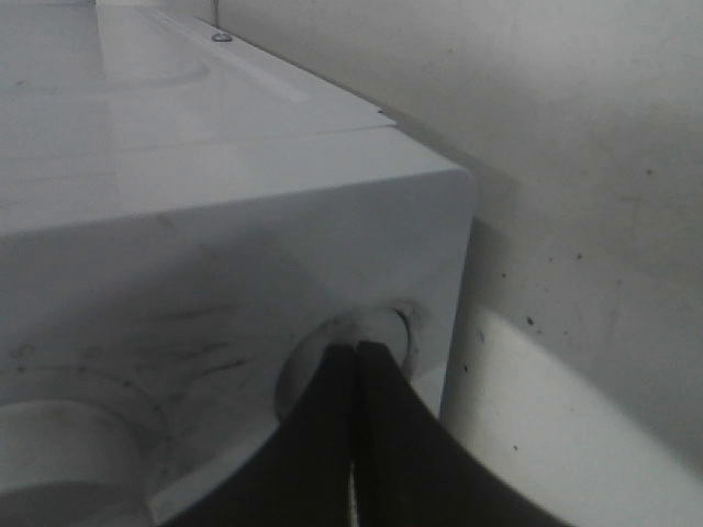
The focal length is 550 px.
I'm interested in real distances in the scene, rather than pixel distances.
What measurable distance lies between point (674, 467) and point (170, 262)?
102 millimetres

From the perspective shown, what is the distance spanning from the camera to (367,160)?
11.3 cm

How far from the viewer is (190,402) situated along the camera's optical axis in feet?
0.333

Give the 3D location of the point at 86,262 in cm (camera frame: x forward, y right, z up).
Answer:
(8.2, -3.9, -0.3)

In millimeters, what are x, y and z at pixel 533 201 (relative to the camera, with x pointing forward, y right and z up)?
(127, 42, 10)

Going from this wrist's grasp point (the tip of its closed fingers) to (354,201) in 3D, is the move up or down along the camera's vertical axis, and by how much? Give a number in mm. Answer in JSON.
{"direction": "up", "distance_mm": 39}

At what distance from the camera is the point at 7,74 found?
14.9cm

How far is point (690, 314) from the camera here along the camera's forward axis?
9.9 centimetres

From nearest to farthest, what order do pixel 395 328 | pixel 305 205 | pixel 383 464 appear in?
1. pixel 383 464
2. pixel 305 205
3. pixel 395 328

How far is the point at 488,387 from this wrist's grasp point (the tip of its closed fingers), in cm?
5.1

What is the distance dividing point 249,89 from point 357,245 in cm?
7.4

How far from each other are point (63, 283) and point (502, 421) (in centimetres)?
11.7

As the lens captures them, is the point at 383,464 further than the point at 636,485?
No

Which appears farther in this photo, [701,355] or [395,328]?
[395,328]

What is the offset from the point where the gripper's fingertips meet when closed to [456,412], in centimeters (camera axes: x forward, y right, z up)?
(4.9, 3.2, -2.1)

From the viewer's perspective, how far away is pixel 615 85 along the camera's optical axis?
0.105m

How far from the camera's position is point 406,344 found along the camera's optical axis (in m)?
0.126

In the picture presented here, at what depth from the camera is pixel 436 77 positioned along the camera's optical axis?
15.1 centimetres

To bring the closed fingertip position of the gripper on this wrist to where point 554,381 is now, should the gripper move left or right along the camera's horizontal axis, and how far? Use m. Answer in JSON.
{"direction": "right", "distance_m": 0.048}

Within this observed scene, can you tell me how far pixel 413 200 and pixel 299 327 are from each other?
34 mm

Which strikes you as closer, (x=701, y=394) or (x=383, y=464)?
(x=383, y=464)

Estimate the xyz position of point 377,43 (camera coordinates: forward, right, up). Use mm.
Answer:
(174, 8, 63)

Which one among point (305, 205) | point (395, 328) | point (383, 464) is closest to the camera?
point (383, 464)

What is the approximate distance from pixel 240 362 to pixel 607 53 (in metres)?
0.091

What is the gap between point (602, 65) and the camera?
10.6cm

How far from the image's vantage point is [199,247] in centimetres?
9.0

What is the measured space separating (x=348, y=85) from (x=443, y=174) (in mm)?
93
